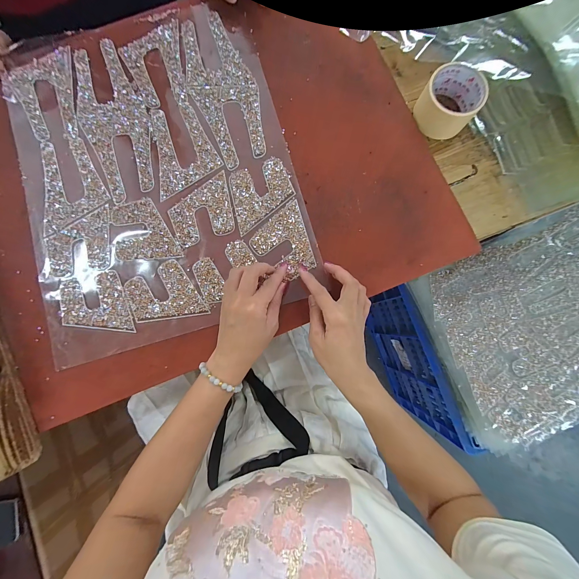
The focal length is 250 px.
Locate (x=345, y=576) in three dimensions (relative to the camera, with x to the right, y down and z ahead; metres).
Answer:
(0.039, 0.203, 0.179)

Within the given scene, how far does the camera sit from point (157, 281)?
1.252ft

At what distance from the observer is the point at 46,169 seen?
403 mm

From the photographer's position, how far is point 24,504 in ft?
1.633

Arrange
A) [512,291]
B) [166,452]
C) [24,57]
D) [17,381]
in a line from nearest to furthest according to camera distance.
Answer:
[166,452] < [17,381] < [24,57] < [512,291]

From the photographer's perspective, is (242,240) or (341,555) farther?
(242,240)

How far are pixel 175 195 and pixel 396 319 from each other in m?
0.676

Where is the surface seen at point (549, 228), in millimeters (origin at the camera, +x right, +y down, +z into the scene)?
(608, -142, 589)

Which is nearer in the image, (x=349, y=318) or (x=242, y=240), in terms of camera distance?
(x=349, y=318)

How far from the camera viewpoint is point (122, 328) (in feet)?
1.227

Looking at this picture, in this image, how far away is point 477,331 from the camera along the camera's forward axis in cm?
56.5

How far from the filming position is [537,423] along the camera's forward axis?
1.755 ft

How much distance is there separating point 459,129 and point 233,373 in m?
0.507

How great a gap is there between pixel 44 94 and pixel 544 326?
3.502 feet

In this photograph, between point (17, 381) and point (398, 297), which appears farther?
point (398, 297)

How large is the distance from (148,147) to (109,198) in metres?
0.102

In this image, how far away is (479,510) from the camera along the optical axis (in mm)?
294

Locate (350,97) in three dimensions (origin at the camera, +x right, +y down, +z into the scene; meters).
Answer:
(0.100, -0.313, 0.411)

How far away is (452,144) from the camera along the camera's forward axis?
41.0 cm

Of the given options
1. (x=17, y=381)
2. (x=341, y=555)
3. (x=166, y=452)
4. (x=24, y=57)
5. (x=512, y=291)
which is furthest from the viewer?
(x=512, y=291)

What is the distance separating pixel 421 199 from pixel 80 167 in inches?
21.37

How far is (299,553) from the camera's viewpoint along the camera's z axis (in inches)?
7.71

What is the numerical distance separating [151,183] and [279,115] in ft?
0.766
